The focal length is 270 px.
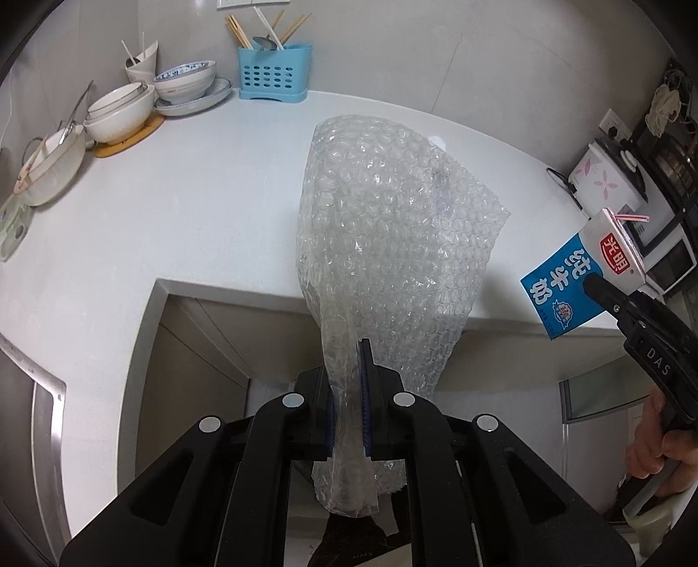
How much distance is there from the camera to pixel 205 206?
0.919 ft

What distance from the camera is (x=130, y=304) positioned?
0.672ft

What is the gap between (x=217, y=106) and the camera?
1.432 ft

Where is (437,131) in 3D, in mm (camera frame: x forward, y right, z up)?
(501, 202, 345)

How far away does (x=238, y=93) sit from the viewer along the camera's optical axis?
482mm

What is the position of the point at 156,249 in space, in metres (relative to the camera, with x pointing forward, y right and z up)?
(0.241, -0.208, 0.041)

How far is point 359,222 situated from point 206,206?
9.29 inches

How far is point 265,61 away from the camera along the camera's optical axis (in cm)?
38.0

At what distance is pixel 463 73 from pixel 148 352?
769 mm

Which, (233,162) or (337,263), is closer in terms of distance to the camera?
(337,263)

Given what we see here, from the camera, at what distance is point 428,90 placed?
49.1cm

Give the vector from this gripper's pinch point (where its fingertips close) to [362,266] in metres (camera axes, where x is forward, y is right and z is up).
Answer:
(0.000, 0.008, 0.045)

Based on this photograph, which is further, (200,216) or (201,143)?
(201,143)

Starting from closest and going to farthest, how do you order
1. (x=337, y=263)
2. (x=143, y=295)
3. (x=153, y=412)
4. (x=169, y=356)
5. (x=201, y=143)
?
(x=337, y=263) < (x=143, y=295) < (x=153, y=412) < (x=169, y=356) < (x=201, y=143)

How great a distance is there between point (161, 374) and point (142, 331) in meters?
0.117

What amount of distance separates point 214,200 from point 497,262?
36.7 cm

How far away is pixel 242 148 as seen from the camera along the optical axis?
352 mm

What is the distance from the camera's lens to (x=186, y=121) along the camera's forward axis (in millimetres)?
393

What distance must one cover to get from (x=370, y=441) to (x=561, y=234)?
563 millimetres

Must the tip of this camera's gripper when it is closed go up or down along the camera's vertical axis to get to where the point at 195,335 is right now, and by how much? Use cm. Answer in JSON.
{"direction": "down", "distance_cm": 4.4}

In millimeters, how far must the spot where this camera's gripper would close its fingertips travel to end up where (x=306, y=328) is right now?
225

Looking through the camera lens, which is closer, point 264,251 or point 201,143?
point 264,251

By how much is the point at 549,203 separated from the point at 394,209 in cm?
55.8

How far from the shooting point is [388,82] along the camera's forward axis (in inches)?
19.08

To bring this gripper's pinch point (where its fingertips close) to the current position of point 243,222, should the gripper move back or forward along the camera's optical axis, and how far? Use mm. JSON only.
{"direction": "forward", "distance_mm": 146}

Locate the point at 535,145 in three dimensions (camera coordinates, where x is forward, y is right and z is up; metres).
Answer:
(0.551, 0.545, 0.409)

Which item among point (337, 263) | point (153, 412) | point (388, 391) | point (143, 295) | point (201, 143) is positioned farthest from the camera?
point (201, 143)
